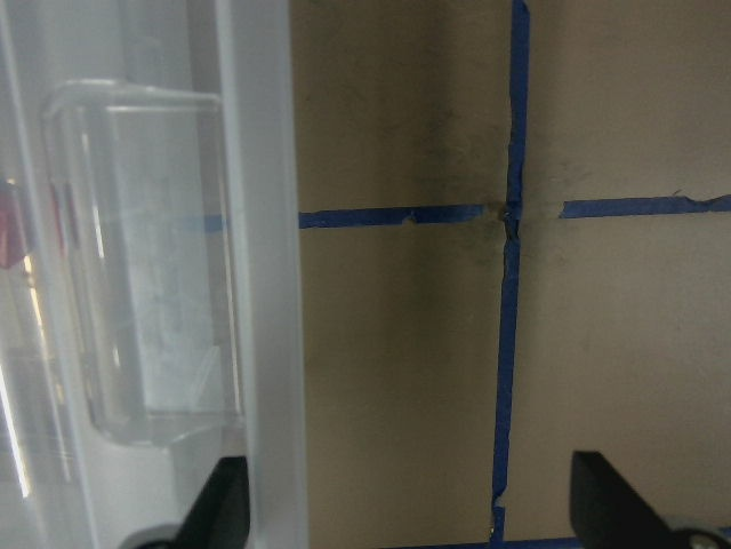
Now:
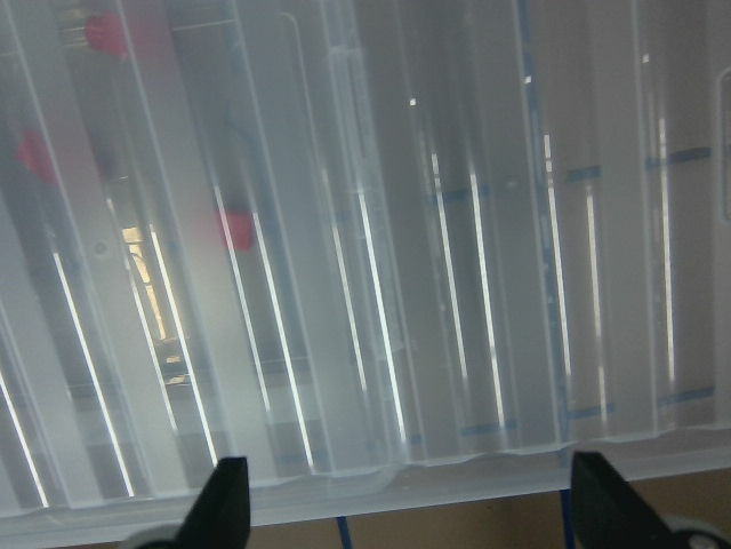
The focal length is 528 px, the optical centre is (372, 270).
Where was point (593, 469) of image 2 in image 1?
on the gripper
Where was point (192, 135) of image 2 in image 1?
out of view
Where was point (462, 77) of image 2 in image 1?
out of view
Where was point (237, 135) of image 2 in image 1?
out of view
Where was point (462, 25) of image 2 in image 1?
out of view
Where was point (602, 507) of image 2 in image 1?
on the gripper
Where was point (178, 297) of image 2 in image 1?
out of view
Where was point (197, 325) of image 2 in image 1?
out of view
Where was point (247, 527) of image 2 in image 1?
on the gripper
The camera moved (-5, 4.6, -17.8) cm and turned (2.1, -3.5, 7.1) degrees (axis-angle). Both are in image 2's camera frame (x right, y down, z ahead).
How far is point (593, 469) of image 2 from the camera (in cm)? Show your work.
In image 1: it moves with the camera, so can't triangulate
Depth ≈ 13.3 cm
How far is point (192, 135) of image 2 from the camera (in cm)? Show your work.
In image 1: out of view, so can't triangulate
Depth ≈ 30.0 cm
